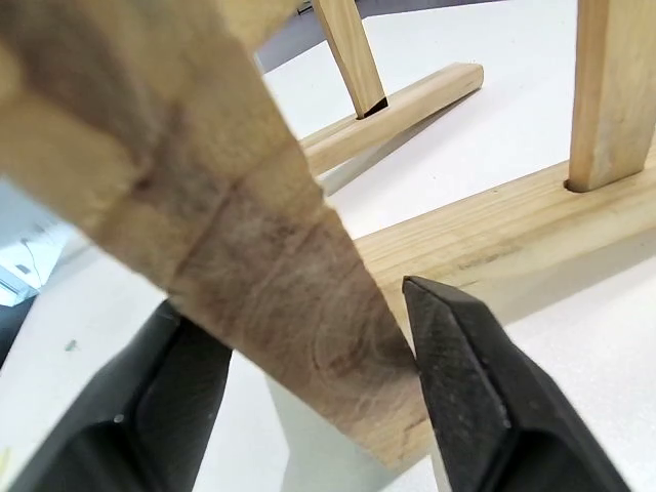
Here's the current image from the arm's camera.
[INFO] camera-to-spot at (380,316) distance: 80 mm
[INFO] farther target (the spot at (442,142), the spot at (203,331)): the spot at (442,142)
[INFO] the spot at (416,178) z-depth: 235 mm
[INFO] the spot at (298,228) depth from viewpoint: 62 mm
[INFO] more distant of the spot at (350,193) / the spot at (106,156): the spot at (350,193)
